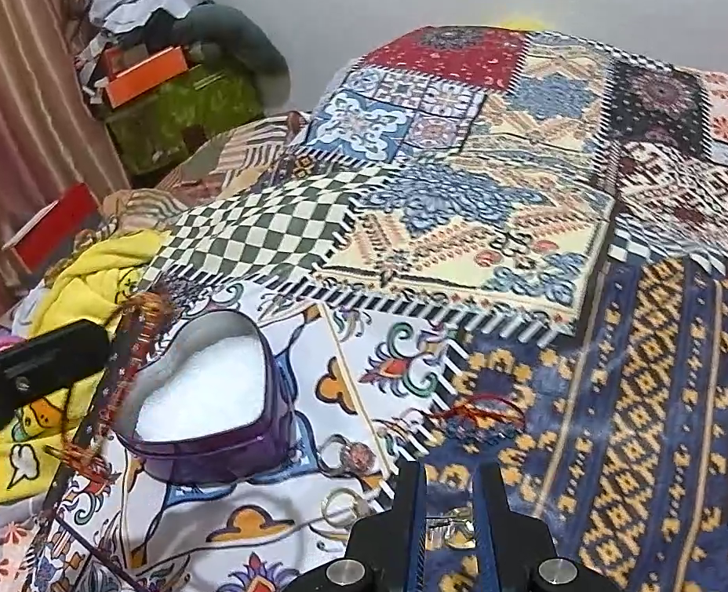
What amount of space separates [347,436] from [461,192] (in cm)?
19.0

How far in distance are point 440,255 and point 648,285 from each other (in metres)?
0.12

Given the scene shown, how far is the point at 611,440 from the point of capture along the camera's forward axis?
0.20 meters

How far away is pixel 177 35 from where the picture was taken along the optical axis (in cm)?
136.9

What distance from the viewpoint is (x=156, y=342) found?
0.34m

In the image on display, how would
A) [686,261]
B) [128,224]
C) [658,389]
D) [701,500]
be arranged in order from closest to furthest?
[701,500] < [658,389] < [686,261] < [128,224]

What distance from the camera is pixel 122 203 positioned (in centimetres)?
99.3

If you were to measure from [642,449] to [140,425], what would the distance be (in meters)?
0.25

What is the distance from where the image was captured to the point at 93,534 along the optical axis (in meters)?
0.21

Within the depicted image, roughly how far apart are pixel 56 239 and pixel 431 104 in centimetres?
100.0

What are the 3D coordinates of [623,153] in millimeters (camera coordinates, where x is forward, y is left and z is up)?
(505, -301, 181)

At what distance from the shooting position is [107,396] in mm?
326

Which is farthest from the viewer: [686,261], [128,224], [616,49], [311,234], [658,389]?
[128,224]

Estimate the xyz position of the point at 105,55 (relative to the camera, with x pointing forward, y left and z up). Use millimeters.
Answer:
(1428, 966, 892)

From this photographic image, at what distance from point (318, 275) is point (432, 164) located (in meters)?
0.15

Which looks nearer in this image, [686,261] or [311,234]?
[686,261]

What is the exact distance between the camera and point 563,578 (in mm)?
66

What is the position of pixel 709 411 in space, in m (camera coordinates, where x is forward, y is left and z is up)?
(0.182, -0.163, -0.051)

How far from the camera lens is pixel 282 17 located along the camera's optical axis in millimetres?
1525

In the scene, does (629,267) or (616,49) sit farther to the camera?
(616,49)

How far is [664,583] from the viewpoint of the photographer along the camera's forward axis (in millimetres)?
128

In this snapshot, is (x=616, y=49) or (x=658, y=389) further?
(x=616, y=49)

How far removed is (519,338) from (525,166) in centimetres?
25.9
